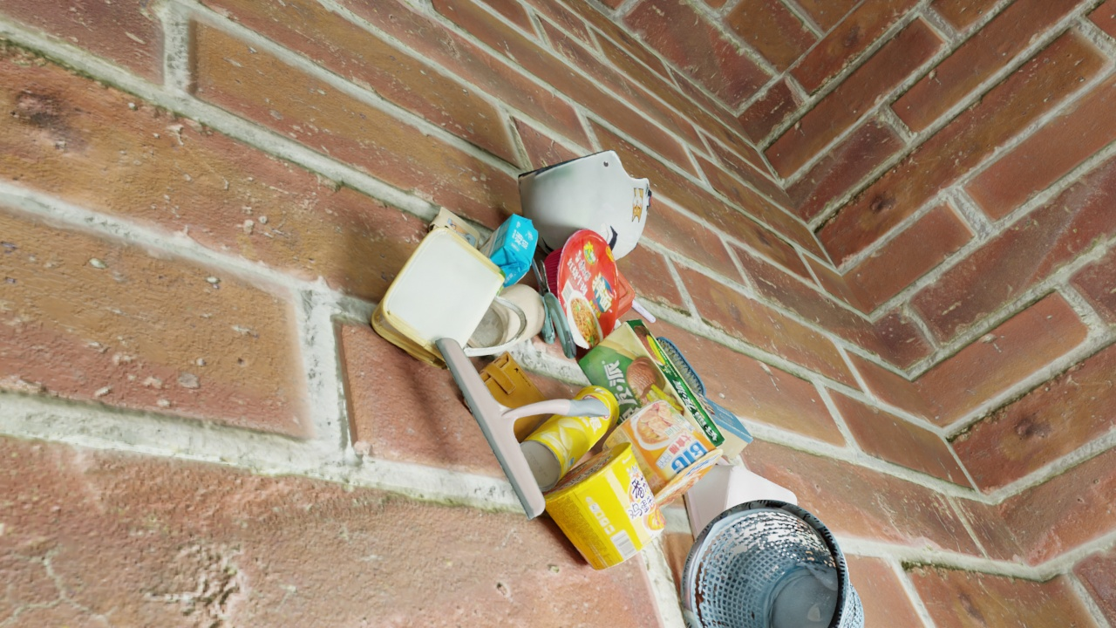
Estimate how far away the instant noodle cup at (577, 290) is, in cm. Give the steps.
Edges: (568, 237), (612, 331)
True size ~ 16.9 cm
Size in the image = sqrt((612 - 568)**2 + (331 - 237)**2) = 104 px
Focal length ~ 800 px
Depth = focal length * true size / size in the image = 800 * 16.9 / 104 = 130.0 cm
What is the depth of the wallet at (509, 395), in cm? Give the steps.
Edges: (495, 358), (536, 428)
True size ~ 10.8 cm
Size in the image = sqrt((536 - 495)**2 + (428 - 358)**2) = 81 px
Depth = focal length * true size / size in the image = 800 * 10.8 / 81 = 106.7 cm
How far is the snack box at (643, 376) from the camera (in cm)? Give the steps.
Edges: (627, 321), (716, 446)
True size ~ 24.1 cm
Size in the image = sqrt((716 - 627)**2 + (446 - 321)**2) = 153 px
Depth = focal length * true size / size in the image = 800 * 24.1 / 153 = 126.0 cm
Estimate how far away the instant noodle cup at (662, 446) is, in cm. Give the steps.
Edges: (626, 419), (693, 484)
True size ~ 13.5 cm
Size in the image = sqrt((693 - 626)**2 + (484 - 419)**2) = 93 px
Depth = focal length * true size / size in the image = 800 * 13.5 / 93 = 116.1 cm
